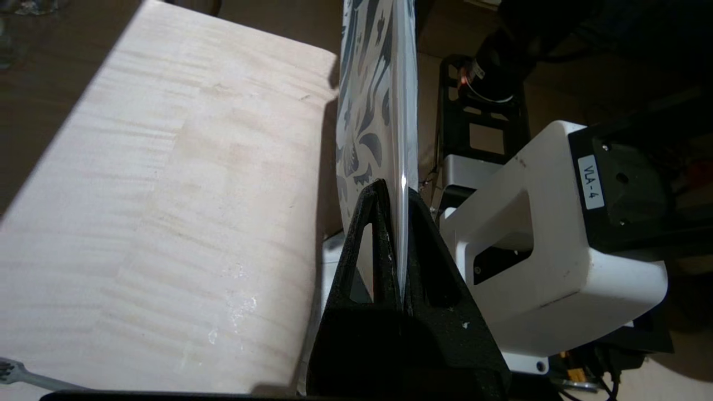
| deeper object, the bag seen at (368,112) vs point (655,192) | Point (655,192) |
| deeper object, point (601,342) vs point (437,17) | Point (437,17) |
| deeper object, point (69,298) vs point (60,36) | Point (60,36) |
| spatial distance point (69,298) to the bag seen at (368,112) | 0.22 metres |
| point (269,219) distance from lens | 0.28 metres |
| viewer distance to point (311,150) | 0.32 metres |
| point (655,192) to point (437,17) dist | 1.38 metres |
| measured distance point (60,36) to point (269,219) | 0.24 metres |
